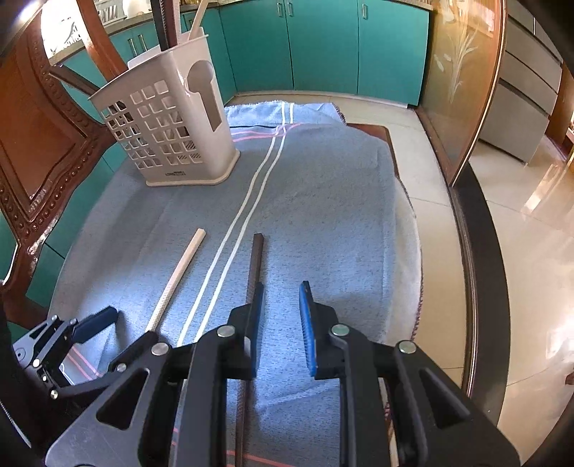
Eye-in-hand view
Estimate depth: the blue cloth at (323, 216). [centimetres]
17.3 centimetres
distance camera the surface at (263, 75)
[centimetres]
120.3 centimetres
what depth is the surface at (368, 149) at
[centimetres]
19.5 centimetres
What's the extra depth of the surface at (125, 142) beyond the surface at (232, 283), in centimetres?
3.3 centimetres
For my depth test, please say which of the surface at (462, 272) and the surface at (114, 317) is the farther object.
The surface at (462, 272)
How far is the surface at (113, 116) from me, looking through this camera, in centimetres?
15.7 centimetres
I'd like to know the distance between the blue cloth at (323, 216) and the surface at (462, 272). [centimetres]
70.8 centimetres
